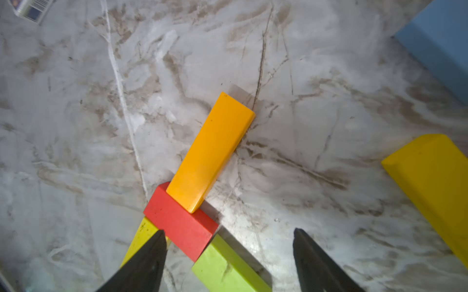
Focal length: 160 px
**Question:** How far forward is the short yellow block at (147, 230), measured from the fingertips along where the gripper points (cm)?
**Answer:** 3.4cm.

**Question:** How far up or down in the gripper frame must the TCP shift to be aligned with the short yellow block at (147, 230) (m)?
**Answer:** Down by 0.039m.

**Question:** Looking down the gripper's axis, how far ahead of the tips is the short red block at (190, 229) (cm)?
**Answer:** 2.7cm.

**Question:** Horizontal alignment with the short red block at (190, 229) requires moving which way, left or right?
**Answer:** Left.

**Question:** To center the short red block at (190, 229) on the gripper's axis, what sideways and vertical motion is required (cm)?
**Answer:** Left by 3.3cm; down by 2.9cm.

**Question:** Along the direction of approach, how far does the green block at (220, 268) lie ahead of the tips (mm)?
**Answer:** 11mm.

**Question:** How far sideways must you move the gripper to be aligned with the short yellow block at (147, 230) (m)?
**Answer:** Left by 0.074m.

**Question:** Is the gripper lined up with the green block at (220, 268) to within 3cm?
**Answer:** No.

